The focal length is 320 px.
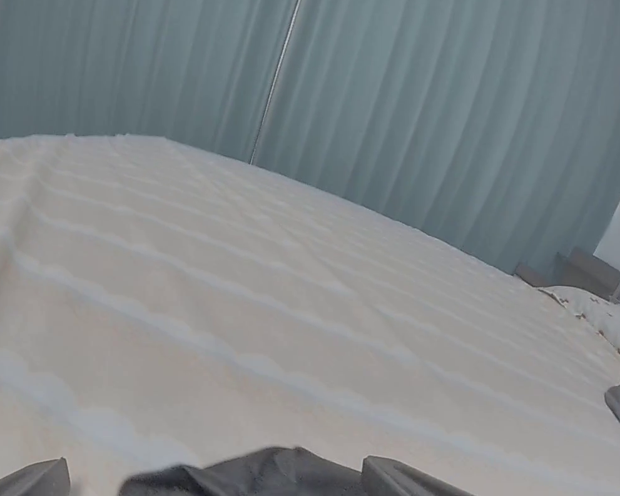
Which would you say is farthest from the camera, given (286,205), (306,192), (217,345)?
(306,192)

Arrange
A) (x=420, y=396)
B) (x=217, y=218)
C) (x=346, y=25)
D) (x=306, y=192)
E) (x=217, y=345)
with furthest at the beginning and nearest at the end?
(x=346, y=25)
(x=306, y=192)
(x=217, y=218)
(x=420, y=396)
(x=217, y=345)

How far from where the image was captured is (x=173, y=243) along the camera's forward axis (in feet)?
0.894

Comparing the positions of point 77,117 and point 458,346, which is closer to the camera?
point 458,346

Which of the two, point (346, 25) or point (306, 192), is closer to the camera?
point (306, 192)

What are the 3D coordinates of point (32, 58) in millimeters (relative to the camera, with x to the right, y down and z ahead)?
(-1303, -1068, 1174)

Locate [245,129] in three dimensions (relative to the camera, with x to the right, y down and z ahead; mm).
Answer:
(-245, -496, 1319)

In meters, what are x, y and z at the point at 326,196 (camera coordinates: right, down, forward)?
(0.050, -0.151, 0.993)

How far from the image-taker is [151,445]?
98mm

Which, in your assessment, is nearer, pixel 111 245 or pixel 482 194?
pixel 111 245

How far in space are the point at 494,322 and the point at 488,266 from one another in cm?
72.0

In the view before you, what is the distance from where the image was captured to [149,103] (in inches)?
50.85

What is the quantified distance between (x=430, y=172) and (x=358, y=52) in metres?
0.546

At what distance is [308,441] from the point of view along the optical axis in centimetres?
13.5

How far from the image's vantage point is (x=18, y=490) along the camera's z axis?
42 millimetres

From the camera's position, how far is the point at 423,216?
1.439 meters

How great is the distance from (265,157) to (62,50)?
45.39 inches

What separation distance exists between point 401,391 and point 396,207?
4.218 ft

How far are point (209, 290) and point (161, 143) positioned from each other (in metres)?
0.879

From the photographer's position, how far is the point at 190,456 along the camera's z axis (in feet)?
0.334

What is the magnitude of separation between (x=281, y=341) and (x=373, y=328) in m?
0.105

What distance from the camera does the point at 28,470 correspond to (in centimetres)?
5.1

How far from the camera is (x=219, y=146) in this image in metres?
1.338
